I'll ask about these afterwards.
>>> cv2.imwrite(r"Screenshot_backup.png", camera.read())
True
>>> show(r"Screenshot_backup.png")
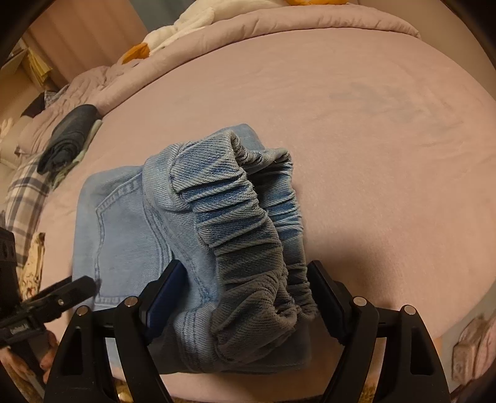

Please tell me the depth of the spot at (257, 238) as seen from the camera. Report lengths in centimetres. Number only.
8.2

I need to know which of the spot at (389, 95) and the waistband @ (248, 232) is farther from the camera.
spot at (389, 95)

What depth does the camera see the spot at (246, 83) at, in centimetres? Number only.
22.7

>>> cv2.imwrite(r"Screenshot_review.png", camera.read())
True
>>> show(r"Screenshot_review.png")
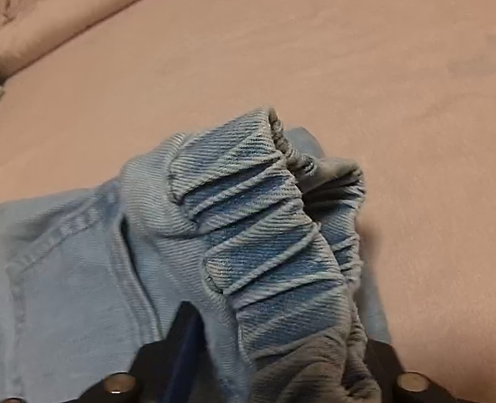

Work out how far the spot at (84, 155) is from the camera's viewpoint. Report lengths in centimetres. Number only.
28.5

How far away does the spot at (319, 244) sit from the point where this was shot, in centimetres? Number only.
9.5

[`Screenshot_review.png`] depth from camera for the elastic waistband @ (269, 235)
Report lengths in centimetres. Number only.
9.6

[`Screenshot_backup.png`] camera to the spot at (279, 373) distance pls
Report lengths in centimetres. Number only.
7.8

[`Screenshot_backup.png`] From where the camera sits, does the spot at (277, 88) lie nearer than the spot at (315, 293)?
nope

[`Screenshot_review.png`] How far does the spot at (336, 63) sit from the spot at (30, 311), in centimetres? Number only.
23.3

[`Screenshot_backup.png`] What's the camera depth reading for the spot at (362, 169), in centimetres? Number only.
11.9

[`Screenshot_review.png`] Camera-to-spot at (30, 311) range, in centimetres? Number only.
16.1

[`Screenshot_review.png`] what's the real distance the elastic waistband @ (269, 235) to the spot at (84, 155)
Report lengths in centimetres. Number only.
23.8

